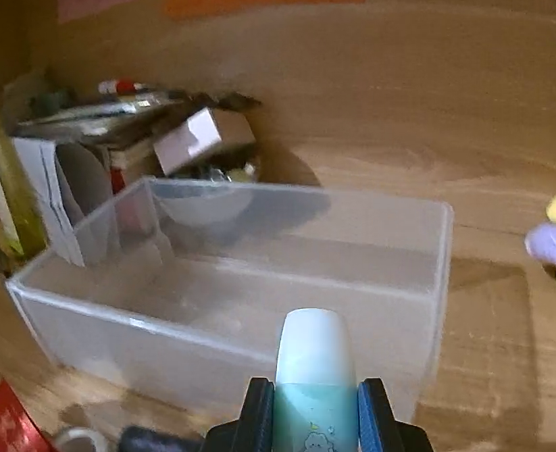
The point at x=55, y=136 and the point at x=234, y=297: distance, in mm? ~226 millimeters
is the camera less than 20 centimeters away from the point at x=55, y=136 No.
